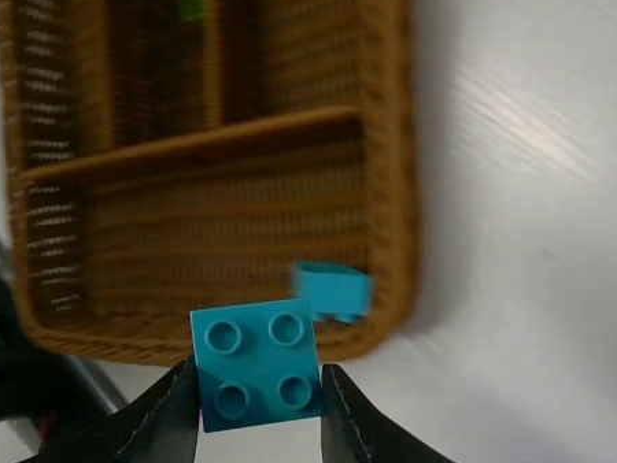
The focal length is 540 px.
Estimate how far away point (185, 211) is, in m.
0.38
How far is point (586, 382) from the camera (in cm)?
26.8
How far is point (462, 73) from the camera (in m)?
0.29
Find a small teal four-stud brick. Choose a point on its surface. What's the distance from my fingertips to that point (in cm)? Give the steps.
Where the fingertips would meet: pixel (259, 374), depth ≈ 14.9 cm
Small teal four-stud brick: pixel (255, 348), depth ≈ 14.0 cm
Forward = object depth - fingertip depth = 14.0 - 14.9 = -0.9 cm
Right of the fingertips ≈ -0.1 cm
Down from the fingertips ≈ -0.8 cm
Straight-line distance = √(forward² + right² + down²) = √((-0.9)² + (-0.1)² + (-0.8)²) = 1.2 cm
